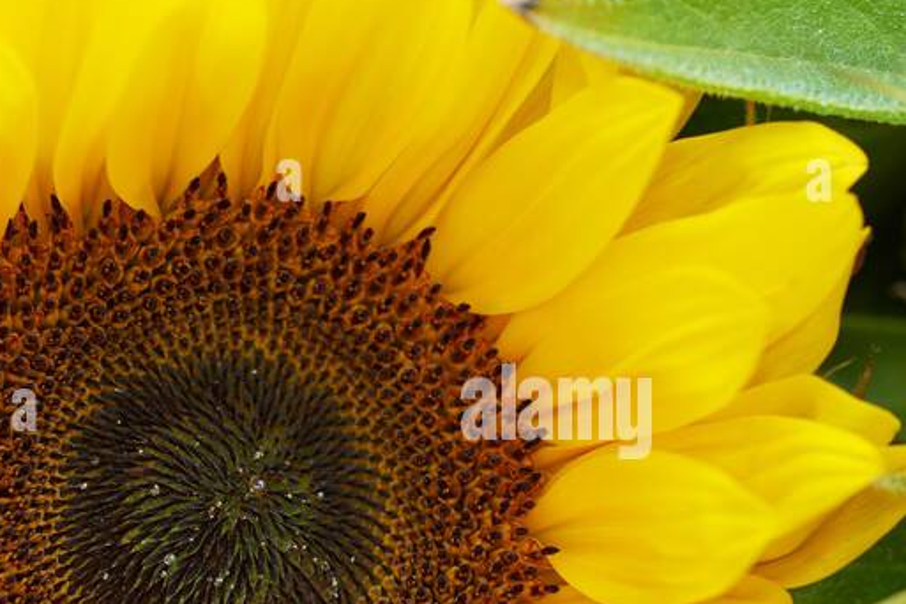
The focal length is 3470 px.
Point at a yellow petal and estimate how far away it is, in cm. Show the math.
Position in the image: (553, 198)
Edge pixels: (449, 292), (668, 90)
Apparent span = sqrt((668 - 449)^2 + (292 - 90)^2) = 298 px
Real span: about 2.8 cm
Depth = focal length * real span / apparent span = 3470 * 2.8 / 298 = 32.6 cm
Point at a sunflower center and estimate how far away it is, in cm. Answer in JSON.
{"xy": [205, 495], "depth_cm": 34.5}
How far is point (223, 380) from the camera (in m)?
0.349
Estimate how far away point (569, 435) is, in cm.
34.0
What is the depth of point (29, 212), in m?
0.334
